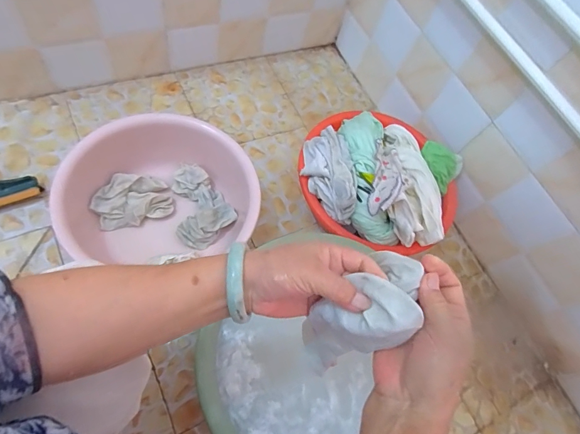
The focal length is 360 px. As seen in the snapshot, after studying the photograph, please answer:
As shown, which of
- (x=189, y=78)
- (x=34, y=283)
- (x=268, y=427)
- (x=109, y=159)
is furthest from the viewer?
(x=189, y=78)

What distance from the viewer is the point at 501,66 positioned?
0.758 meters

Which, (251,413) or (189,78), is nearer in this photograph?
(251,413)

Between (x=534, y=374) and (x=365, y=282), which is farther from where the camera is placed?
(x=534, y=374)

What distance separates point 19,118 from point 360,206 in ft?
2.797

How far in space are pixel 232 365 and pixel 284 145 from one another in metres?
0.620

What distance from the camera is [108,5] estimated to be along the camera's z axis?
80.7cm

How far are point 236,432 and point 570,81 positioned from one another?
85.8 cm

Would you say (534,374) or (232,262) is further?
(534,374)

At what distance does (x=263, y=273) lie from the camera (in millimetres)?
318

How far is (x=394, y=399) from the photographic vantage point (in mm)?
296

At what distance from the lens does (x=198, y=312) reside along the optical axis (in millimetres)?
317

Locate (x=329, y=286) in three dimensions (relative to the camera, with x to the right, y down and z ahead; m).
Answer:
(0.034, 0.059, 0.304)

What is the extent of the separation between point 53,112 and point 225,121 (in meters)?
0.432

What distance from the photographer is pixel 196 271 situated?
1.050 feet

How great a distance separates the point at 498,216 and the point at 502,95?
0.282 metres

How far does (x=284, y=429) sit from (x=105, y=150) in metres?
0.656

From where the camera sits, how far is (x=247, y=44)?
1.086 m

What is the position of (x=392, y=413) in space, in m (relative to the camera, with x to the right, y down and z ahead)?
(0.083, 0.161, 0.292)

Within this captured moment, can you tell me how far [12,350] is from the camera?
26.3cm

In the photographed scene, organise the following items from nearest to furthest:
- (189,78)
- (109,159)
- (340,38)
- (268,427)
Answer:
(268,427) → (109,159) → (189,78) → (340,38)

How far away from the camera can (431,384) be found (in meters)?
0.280

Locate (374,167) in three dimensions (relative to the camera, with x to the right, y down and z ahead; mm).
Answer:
(186, -110, 788)
